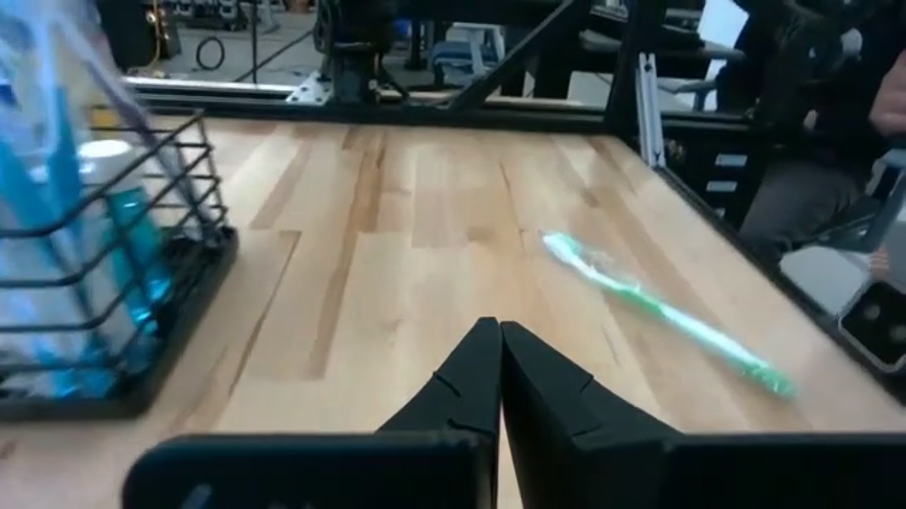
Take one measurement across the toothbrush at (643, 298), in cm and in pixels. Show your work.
Real size ~ 19.5 cm
Opposite edges: (542, 235), (793, 392)
Size in the image = sqrt((793 - 542)**2 + (392 - 235)**2) = 296 px
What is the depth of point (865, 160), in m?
1.079
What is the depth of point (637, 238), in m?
0.395
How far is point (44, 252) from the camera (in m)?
0.172
